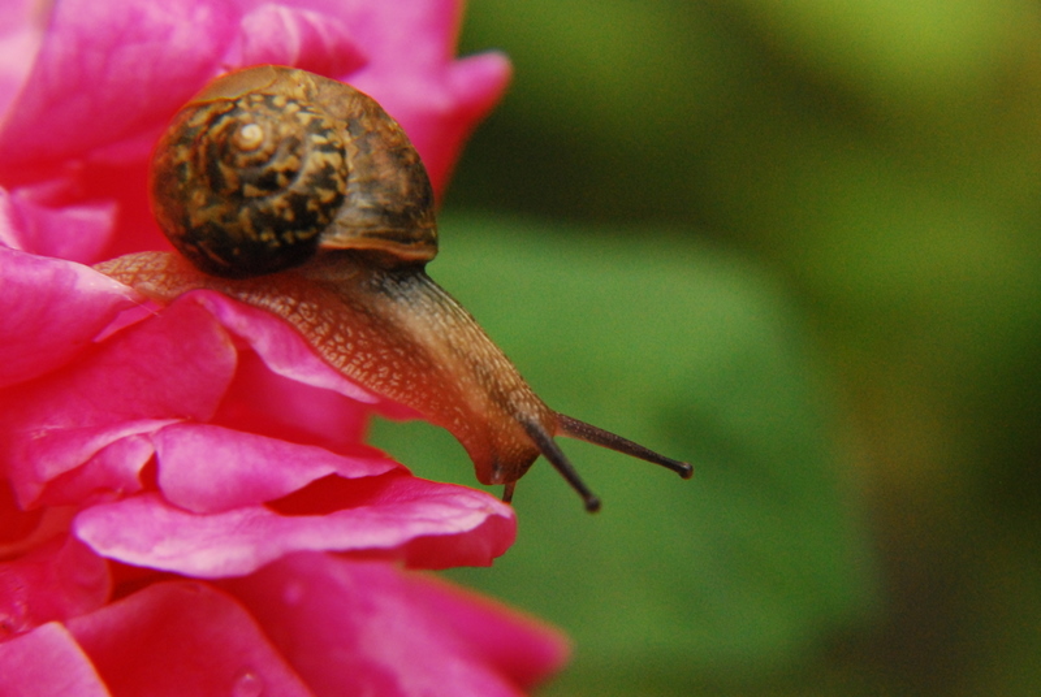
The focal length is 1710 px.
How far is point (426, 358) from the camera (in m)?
0.130
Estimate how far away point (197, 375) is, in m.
0.114
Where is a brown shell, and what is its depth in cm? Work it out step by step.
Pixel: (288, 177)
Edges: (152, 164), (431, 190)
Span in pixels = √((431 − 152)² + (190 − 164)²) = 280 px
True span ≈ 2.0 cm
Depth = focal length × true span / span in pixels = 1710 × 2.0 / 280 = 12.2 cm
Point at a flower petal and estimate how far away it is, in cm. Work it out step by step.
Pixel: (309, 528)
Edges: (78, 536), (515, 520)
Span in pixels = √((515 − 78)² + (536 − 520)²) = 437 px
True span ≈ 2.7 cm
Depth = focal length × true span / span in pixels = 1710 × 2.7 / 437 = 10.6 cm
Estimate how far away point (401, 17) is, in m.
0.142
